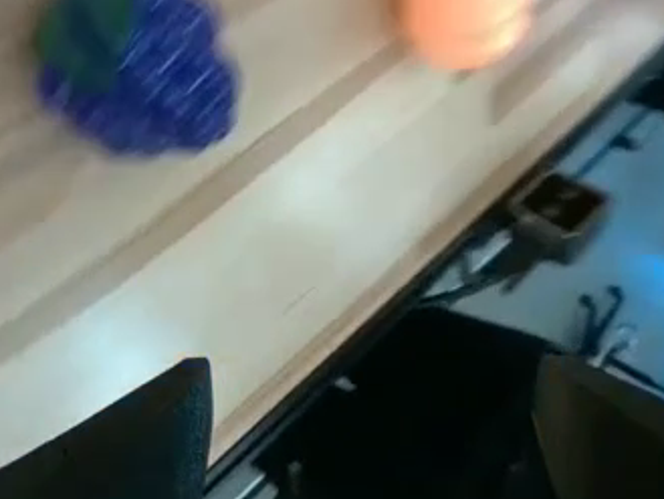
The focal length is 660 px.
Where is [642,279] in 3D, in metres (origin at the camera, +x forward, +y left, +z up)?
(3.744, -1.752, -0.173)

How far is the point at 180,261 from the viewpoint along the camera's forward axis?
0.25 metres

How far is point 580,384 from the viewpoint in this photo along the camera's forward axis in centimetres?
9.1

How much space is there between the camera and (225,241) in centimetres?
26.2

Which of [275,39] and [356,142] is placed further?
[356,142]

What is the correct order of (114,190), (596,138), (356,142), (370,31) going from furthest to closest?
1. (596,138)
2. (356,142)
3. (370,31)
4. (114,190)

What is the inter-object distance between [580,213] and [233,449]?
0.787ft

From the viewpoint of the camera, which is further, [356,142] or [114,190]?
[356,142]

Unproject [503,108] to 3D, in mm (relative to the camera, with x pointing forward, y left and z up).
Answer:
(368, -94, 78)

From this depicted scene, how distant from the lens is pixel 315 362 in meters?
0.34

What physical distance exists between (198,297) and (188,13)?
0.13 m

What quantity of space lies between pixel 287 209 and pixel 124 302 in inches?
3.14

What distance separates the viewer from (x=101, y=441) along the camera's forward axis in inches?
2.86

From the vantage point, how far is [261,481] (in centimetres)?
35.9

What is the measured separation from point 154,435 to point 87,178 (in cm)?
15.0

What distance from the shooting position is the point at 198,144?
0.609ft

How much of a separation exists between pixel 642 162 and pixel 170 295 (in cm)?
319.5

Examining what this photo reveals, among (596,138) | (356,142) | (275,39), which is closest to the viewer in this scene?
(275,39)

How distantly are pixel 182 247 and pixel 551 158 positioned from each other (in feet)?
0.92

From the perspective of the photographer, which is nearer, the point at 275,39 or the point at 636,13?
the point at 275,39

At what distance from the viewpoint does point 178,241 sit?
245 mm

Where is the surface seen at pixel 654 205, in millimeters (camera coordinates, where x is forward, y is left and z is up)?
(3376, -1635, 224)

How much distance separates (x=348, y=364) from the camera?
0.36m
